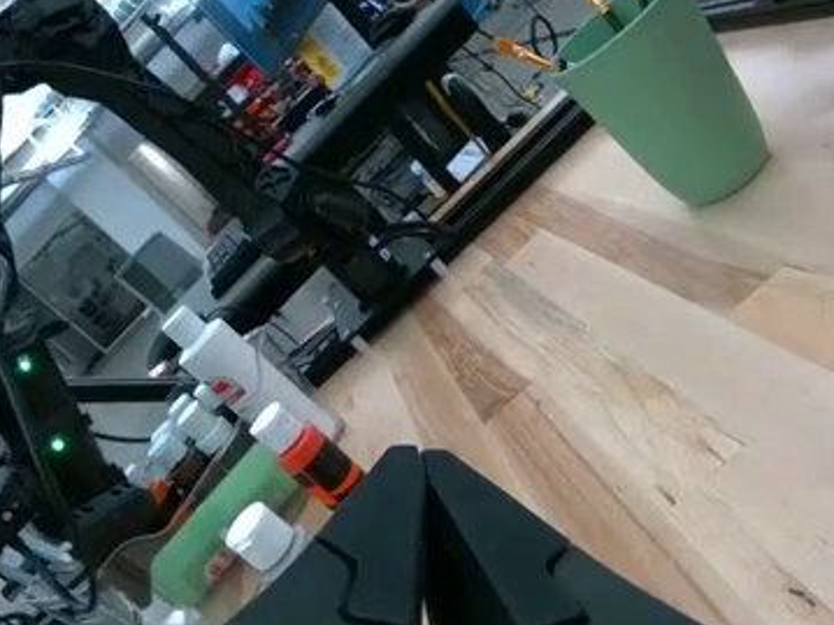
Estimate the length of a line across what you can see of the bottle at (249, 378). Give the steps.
Actual span ≈ 4.8 cm
Opposite edges: (227, 405), (266, 358)
Apparent span = √((266 − 227)² + (405 − 358)²) = 61 px
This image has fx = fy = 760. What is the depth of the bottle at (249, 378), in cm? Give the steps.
Distance = focal length × actual span / apparent span = 760 × 4.8 / 61 = 59.8 cm
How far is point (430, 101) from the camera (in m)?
1.307
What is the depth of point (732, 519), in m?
0.289
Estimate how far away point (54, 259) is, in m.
4.784
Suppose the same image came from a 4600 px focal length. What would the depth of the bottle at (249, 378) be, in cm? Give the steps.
Distance = focal length × actual span / apparent span = 4600 × 4.8 / 61 = 362.0 cm
